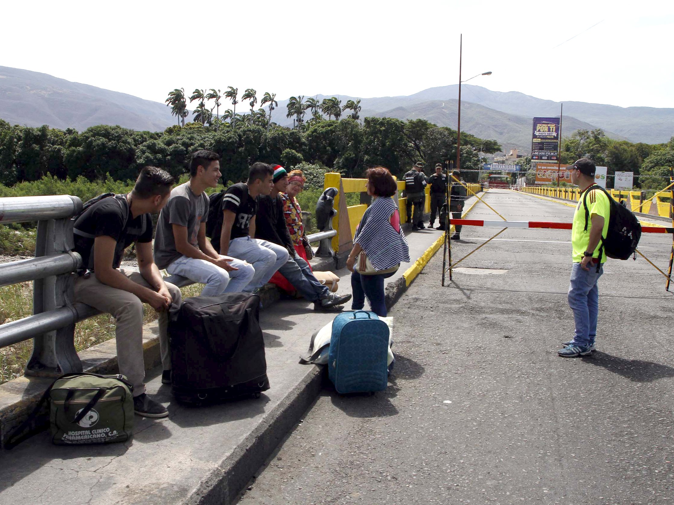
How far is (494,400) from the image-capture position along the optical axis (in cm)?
441

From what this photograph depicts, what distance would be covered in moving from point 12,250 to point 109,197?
14.9m

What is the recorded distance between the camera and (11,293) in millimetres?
6657

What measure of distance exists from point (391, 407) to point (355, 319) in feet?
2.14

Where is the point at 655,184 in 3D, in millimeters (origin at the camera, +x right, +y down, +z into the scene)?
(23508, -5009, 46696)

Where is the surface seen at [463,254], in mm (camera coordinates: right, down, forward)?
(2533, 30, 12663)

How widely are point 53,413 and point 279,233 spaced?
3.91 metres

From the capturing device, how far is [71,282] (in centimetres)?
362

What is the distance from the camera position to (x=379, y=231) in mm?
5483

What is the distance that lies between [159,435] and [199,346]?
0.57 meters

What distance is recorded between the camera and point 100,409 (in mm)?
3092

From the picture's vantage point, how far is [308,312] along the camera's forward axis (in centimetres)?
652

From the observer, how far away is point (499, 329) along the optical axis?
21.3ft

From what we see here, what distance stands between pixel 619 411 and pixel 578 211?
2114 mm

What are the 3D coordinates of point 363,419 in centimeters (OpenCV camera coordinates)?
(17, 107, 405)

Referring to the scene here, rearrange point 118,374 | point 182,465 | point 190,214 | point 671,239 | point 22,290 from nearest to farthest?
point 182,465 < point 118,374 < point 190,214 < point 22,290 < point 671,239

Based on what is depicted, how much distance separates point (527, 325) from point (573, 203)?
125 ft

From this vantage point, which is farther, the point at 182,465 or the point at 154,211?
the point at 154,211

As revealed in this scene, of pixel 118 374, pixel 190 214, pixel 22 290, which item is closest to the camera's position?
pixel 118 374

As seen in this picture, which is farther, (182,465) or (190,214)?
(190,214)

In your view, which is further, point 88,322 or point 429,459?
point 88,322

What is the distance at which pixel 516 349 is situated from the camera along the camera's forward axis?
5717 millimetres

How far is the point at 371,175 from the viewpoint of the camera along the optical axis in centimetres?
548
